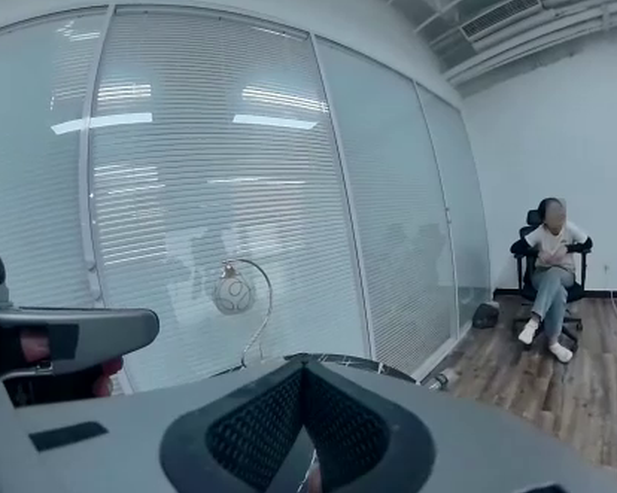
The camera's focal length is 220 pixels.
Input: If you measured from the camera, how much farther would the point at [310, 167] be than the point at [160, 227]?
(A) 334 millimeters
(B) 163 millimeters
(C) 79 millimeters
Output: (A) 334 millimeters
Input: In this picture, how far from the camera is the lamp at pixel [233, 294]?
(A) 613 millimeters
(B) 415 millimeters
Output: (A) 613 millimeters
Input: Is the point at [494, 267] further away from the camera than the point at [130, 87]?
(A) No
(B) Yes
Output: (B) Yes
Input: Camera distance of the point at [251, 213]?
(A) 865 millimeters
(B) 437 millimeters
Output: (A) 865 millimeters
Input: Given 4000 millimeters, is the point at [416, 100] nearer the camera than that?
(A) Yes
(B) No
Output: (A) Yes
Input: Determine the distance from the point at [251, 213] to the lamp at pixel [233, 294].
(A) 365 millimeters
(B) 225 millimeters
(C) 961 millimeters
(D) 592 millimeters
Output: (A) 365 millimeters
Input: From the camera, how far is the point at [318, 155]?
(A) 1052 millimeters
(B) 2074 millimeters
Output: (A) 1052 millimeters
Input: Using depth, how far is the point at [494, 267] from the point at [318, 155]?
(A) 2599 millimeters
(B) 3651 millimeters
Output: (A) 2599 millimeters
